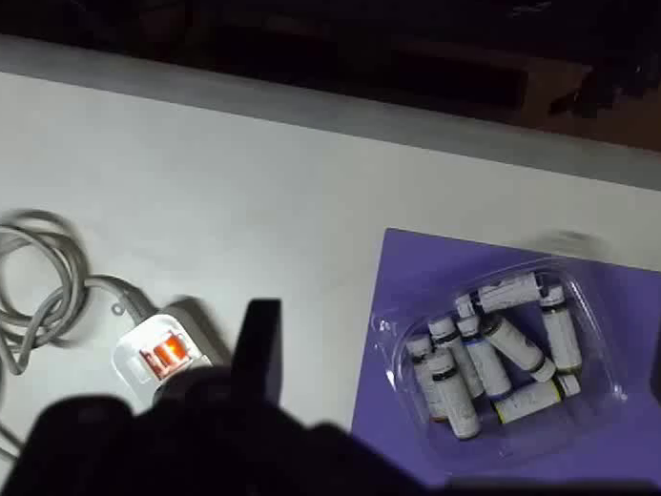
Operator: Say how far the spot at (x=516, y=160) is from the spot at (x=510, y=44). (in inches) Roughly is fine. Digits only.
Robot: 7
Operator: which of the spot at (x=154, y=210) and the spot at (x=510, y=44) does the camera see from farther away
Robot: spot at (x=510, y=44)
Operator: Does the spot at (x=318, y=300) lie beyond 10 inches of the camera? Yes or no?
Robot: yes
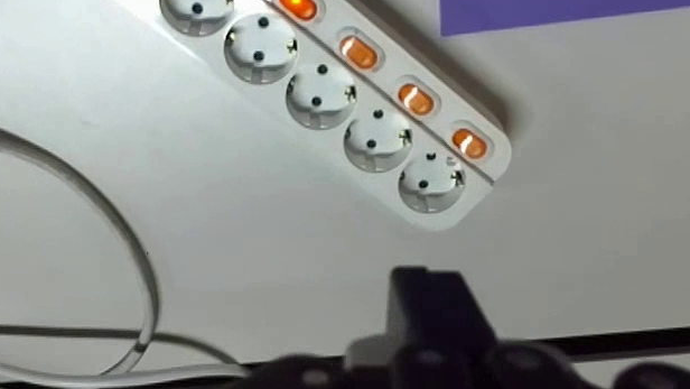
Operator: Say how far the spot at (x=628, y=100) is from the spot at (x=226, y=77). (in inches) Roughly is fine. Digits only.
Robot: 10
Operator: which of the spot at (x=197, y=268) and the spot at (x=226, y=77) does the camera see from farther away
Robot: spot at (x=197, y=268)
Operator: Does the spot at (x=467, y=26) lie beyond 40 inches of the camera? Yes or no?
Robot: no
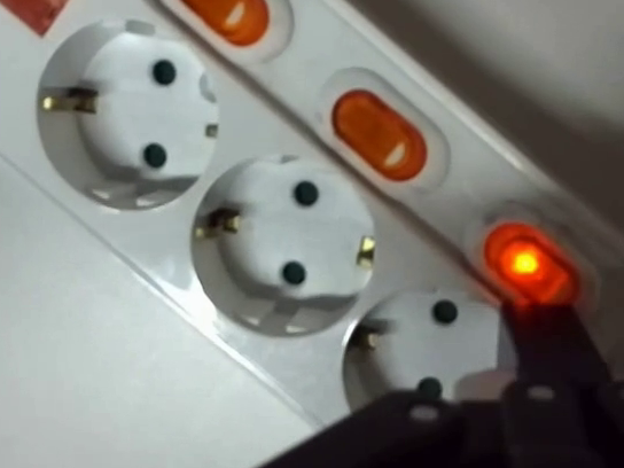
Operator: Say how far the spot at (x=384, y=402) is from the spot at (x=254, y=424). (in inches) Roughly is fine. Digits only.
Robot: 5
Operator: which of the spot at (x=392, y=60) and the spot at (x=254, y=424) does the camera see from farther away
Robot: spot at (x=254, y=424)
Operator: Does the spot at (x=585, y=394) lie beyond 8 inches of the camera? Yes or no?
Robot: no
